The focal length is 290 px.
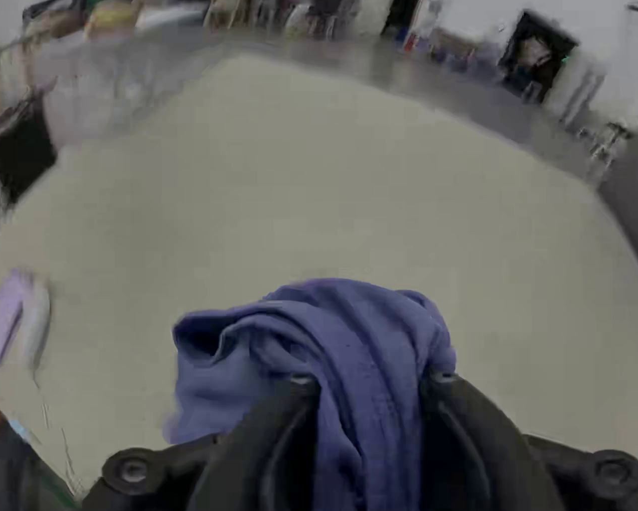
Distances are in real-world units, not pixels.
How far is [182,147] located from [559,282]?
1016mm

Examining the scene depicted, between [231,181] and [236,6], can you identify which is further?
[236,6]

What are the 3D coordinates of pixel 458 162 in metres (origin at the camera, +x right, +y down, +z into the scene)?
(0.454, -0.307, 0.827)

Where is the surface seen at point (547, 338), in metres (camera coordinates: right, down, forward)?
(0.451, 0.180, 0.434)

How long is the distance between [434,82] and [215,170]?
4.58 metres

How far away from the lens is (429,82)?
3.66 metres

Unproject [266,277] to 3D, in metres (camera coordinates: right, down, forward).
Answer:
(-0.086, 0.037, 0.465)

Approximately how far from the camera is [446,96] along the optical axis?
130.98 inches

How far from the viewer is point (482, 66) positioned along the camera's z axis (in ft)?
13.90

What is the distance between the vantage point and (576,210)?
31.33 inches

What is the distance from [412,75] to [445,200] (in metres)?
4.13

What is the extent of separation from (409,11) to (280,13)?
9.694ft

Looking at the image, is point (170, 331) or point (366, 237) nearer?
point (170, 331)

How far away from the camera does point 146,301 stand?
15.96 inches

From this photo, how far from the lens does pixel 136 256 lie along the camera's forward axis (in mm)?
450

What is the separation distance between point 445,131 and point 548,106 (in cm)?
665.8

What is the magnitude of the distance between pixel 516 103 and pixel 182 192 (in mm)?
6735

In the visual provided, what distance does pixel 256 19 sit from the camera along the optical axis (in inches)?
153.81

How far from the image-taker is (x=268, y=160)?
0.67 m

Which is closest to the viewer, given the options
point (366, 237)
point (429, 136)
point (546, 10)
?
point (366, 237)

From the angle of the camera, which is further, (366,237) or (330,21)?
(330,21)

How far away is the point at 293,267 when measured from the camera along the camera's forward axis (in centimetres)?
48.4

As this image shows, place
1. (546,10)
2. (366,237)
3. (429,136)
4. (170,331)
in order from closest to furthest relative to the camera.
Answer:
1. (170,331)
2. (366,237)
3. (429,136)
4. (546,10)
